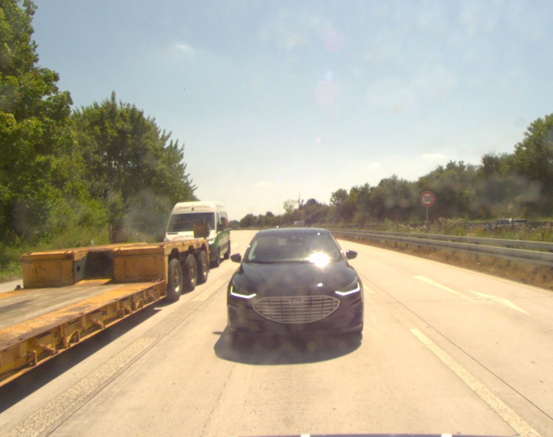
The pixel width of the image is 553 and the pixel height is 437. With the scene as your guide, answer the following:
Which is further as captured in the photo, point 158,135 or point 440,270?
point 158,135

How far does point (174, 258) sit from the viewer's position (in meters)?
9.34

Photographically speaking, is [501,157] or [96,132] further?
[501,157]

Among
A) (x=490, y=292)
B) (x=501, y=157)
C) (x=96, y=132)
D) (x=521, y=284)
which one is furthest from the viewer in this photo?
(x=501, y=157)

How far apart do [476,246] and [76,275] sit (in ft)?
38.2

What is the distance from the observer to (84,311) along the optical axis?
6.13 m

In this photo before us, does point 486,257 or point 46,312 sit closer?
point 46,312

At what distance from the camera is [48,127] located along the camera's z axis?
1687cm

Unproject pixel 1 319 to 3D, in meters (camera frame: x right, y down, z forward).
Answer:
(-3.68, 1.37, 5.90)

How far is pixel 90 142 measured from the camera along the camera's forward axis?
34.0 m

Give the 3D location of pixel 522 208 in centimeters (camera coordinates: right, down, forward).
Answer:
(2290, -93, 3719)

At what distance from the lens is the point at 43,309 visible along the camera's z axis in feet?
21.6

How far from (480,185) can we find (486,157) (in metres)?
4.21

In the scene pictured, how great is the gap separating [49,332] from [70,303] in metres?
2.13

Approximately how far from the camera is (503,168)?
40331mm

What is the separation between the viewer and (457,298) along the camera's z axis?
8448mm

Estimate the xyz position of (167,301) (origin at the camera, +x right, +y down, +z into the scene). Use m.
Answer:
(-2.13, 1.65, 8.42)

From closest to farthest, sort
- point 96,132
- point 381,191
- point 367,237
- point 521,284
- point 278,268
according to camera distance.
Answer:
point 278,268 → point 521,284 → point 367,237 → point 96,132 → point 381,191

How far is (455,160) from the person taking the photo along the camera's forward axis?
5888 cm

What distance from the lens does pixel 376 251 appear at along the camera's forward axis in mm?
21492

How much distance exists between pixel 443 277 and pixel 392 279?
4.86 feet

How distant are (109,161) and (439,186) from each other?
38208mm

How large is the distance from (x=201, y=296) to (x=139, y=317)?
125 inches
